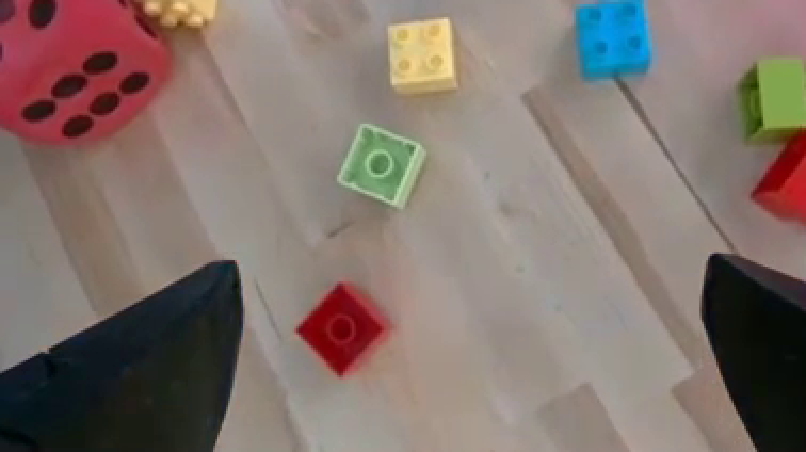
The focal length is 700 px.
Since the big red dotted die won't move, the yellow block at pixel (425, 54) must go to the left in the image to meet it.
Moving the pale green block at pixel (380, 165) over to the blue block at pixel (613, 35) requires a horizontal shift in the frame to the right.
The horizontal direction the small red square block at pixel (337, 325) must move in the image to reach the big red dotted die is left.
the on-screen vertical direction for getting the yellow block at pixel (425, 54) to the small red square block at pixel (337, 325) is down
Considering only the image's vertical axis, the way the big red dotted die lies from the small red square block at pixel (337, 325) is up.
